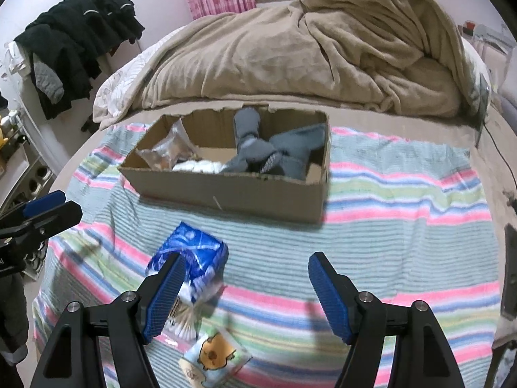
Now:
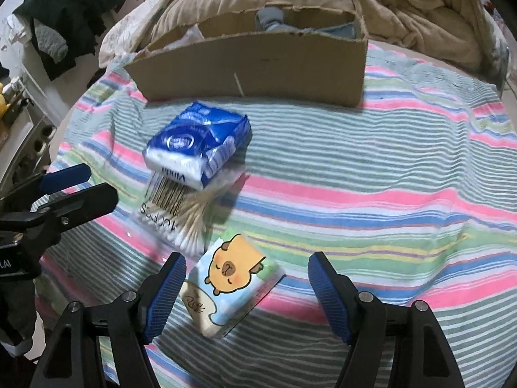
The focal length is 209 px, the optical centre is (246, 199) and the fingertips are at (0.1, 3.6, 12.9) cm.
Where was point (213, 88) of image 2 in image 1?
[197, 200]
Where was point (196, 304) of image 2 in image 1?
[192, 375]
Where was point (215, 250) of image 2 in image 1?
[203, 341]
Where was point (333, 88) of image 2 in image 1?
[296, 213]
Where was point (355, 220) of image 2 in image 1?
[304, 322]
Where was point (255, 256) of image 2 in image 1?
[230, 348]
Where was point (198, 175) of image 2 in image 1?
[189, 297]
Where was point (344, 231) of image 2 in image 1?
[295, 330]
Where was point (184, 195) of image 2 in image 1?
[179, 304]
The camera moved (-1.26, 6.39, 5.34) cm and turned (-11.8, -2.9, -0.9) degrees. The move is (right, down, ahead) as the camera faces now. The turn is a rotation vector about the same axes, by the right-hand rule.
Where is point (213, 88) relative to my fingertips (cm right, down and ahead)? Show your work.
Match in image 1: (197, 200)
Lens distortion: too large to triangulate
Depth ≈ 18.9 cm
Right of the camera ≈ -3.4 cm
Down from the camera ≈ -11.2 cm
From the fingertips = (right, down, depth) - fingertips = (-3.4, -11.2, 18.9) - (0.1, 3.6, 12.9) = (-3.5, -14.8, 6.0) cm
Between the fingers? no
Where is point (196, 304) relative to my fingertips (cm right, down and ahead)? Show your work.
Match in image 1: (192, 375)
Lens distortion: too large to triangulate
Depth ≈ 11.3 cm
Right of the camera ≈ -3.1 cm
Down from the camera ≈ 6.4 cm
From the fingertips = (right, down, depth) - fingertips = (-3.1, 6.4, 11.3) - (0.1, 3.6, 12.9) = (-3.2, 2.8, -1.6) cm
Between the fingers? no
